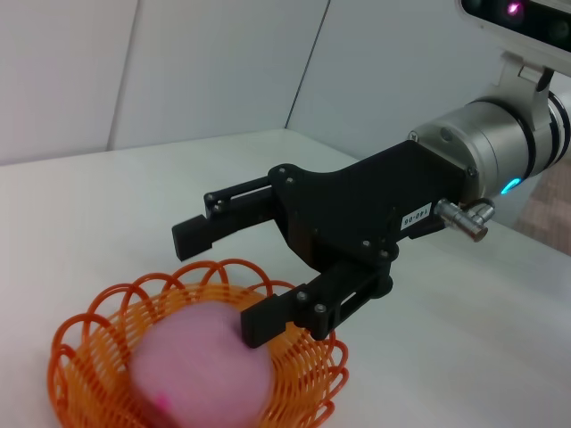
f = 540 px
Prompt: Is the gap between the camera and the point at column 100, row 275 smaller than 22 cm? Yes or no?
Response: No

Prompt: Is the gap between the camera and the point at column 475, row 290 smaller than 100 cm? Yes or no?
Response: Yes

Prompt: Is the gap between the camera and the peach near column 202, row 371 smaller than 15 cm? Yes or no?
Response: No

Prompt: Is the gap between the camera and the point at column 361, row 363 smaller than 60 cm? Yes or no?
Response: Yes

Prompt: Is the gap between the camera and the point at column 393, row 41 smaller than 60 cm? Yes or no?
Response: No

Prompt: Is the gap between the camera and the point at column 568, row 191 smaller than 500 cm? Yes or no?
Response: Yes

